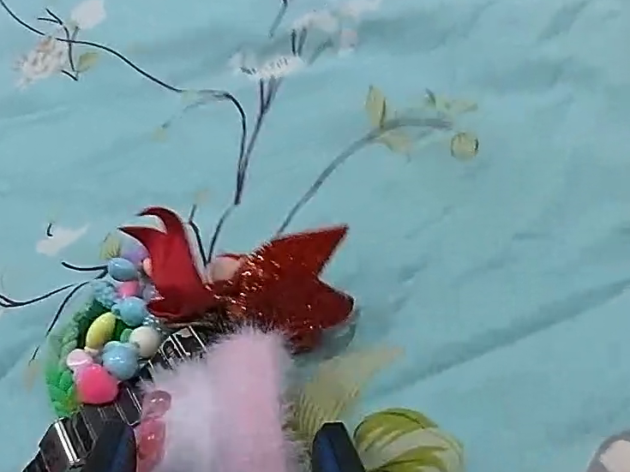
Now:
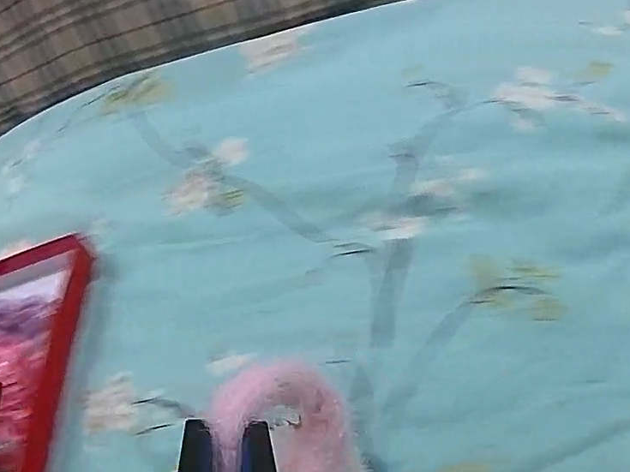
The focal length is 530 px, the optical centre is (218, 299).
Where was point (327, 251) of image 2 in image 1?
[185, 101]
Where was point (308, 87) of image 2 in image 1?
out of view
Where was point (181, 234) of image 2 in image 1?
[27, 104]
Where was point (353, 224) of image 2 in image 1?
[219, 71]
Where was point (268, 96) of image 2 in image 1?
out of view
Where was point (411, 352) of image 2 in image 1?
[280, 206]
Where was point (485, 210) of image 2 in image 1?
[381, 41]
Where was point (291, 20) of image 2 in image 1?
out of view
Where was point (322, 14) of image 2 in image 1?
out of view
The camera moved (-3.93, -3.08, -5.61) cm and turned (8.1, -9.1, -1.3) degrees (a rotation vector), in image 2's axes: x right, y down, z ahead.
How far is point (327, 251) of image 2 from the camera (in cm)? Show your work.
Same point in image 1: (185, 101)
Lens distortion: too large to triangulate
Depth by eye ≈ 30.7 cm
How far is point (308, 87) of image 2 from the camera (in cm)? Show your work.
Same point in image 1: out of view, so can't triangulate
Depth by eye ≈ 38.5 cm
